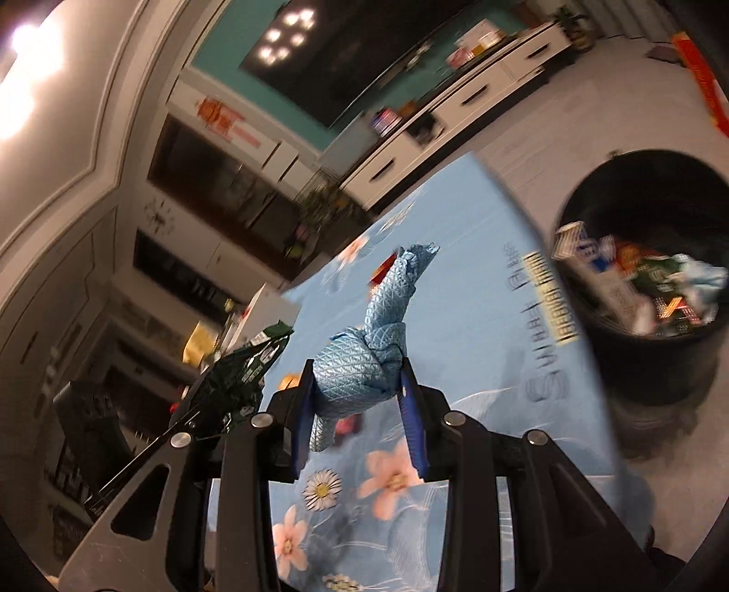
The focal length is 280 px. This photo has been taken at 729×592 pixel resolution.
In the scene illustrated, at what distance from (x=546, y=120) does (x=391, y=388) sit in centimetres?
154.5

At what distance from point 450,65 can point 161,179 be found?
9.928 ft

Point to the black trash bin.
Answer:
(638, 346)

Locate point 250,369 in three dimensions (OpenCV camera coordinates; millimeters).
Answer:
(-89, 58, 207)

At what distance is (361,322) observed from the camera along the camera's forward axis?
1.416 feet

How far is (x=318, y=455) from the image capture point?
12.53 inches

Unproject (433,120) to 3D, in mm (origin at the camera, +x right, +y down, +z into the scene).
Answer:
(461, -1129, 1507)

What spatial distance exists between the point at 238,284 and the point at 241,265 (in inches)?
13.67

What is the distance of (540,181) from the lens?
0.845 metres

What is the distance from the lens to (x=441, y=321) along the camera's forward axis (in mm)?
294

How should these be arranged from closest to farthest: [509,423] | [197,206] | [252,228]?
[509,423]
[197,206]
[252,228]

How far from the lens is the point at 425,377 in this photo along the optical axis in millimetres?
267

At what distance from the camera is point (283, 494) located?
31.8cm

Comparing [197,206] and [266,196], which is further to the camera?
[266,196]

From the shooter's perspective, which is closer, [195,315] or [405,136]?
[405,136]

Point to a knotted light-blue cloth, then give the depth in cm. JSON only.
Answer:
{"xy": [369, 360], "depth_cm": 10.9}

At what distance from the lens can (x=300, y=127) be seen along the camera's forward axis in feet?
6.087

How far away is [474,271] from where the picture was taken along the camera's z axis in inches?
11.55

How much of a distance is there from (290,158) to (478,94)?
1512mm
